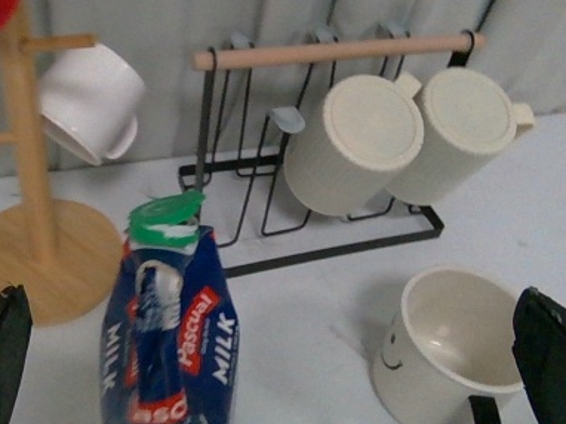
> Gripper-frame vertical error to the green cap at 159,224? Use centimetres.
Down 7.7 cm.
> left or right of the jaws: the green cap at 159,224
Left.
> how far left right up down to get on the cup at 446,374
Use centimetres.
Right 13.3 cm; down 21.1 cm.
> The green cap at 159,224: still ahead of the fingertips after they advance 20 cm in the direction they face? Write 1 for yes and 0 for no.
0
